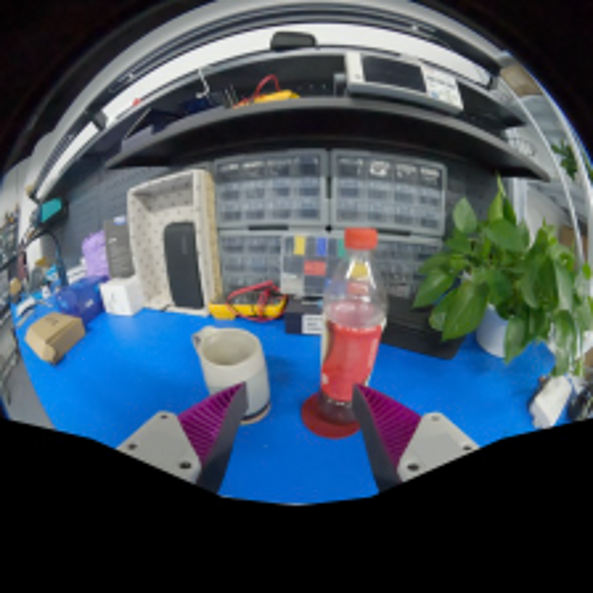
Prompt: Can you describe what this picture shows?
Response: A gripper with purple-ridged fingers faces a light-coloured pitcher-like cup and a red-capped bottle on a blue work surface, with clear drawer organizers behind and a leafy green plant on the right.

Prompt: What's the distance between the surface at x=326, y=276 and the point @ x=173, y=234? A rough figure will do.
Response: 0.37 meters

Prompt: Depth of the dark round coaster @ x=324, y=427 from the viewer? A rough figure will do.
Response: 0.26 meters

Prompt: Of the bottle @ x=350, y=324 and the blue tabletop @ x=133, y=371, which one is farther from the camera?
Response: the blue tabletop

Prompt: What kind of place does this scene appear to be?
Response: A workshop or lab workbench

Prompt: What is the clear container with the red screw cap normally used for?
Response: Holding a drink

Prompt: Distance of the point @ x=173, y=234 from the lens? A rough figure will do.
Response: 0.47 meters

